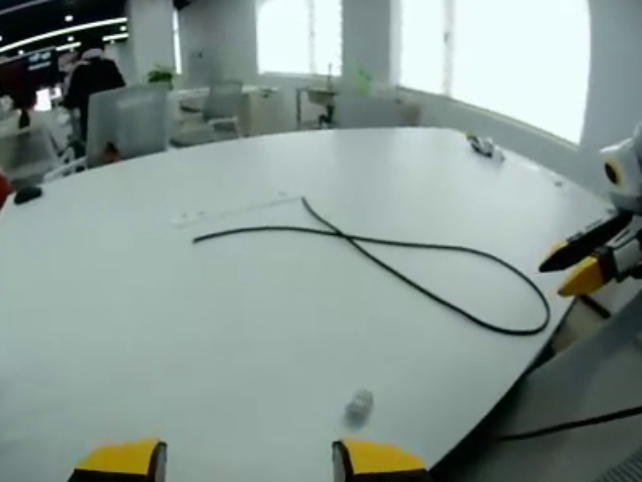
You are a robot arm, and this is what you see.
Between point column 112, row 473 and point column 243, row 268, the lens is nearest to point column 112, row 473.
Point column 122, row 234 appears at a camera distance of 58.1 centimetres.
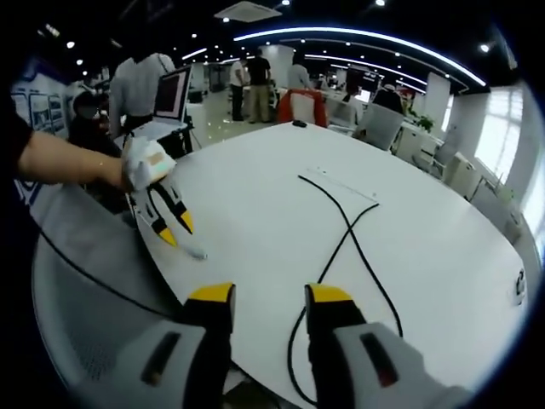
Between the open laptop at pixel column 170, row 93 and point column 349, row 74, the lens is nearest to the open laptop at pixel column 170, row 93.
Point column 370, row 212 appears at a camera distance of 47.4 centimetres.
